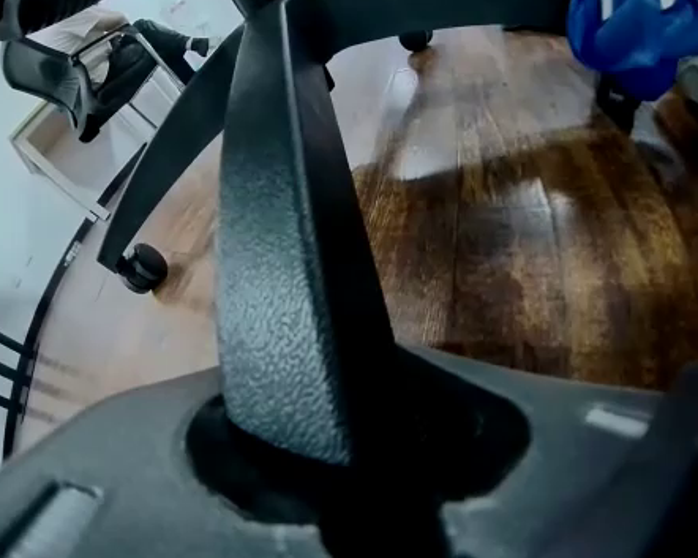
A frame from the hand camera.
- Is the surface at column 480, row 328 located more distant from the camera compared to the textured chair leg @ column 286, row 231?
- yep
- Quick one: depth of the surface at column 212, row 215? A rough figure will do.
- 13 inches
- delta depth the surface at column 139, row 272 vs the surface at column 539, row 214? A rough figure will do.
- 5 inches
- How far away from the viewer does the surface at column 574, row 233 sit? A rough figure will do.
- 5 inches
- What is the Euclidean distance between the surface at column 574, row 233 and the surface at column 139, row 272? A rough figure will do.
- 18 inches
